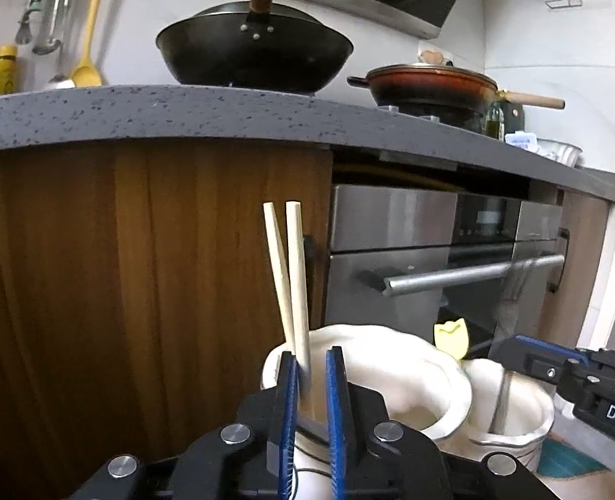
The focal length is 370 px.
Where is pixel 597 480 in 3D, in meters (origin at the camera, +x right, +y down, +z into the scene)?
(0.265, 0.205, 0.204)

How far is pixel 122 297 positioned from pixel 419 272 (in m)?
0.37

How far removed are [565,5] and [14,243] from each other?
1.57m

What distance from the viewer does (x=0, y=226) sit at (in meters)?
0.24

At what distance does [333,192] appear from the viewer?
1.283 ft

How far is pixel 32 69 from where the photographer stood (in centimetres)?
57.8

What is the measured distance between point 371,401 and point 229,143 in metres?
0.28

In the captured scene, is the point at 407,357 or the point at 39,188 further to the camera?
the point at 39,188

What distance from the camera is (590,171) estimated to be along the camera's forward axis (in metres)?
0.90

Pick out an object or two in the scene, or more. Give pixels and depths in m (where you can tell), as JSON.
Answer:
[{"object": "wok", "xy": [254, 48], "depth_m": 0.487}, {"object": "grey countertop", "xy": [135, 122], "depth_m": 0.254}, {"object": "chopstick", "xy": [297, 289]}]

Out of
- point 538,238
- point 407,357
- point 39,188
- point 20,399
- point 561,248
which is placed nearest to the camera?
point 407,357

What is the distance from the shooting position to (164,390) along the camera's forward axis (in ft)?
1.14

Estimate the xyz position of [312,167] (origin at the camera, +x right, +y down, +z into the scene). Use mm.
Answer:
(5, -84, 369)

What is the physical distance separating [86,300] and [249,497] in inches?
11.73

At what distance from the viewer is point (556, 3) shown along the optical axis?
0.87 m

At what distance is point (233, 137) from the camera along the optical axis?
0.985 feet

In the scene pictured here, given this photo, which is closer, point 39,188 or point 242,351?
point 39,188

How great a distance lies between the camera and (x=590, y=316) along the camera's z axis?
0.94 metres
